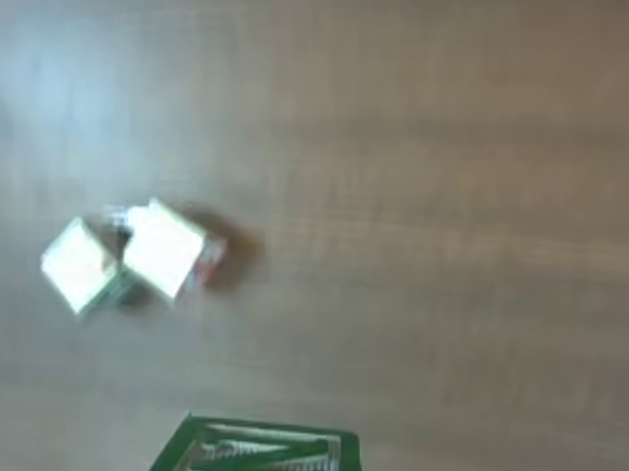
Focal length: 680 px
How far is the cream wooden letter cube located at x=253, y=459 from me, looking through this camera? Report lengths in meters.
0.097

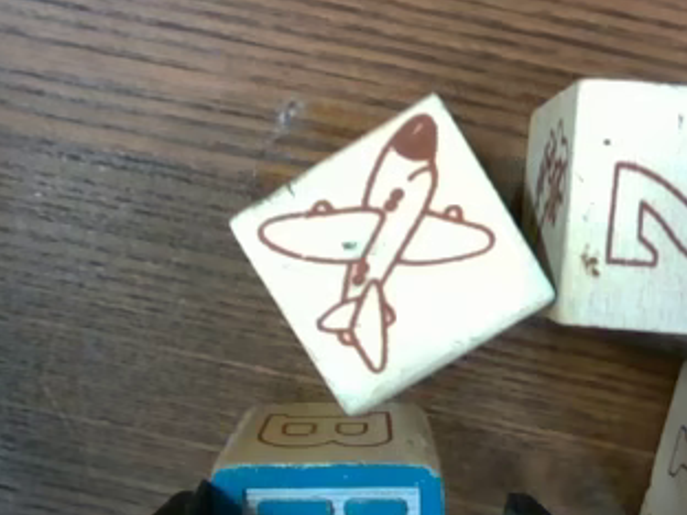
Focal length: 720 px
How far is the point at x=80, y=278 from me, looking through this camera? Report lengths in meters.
0.120

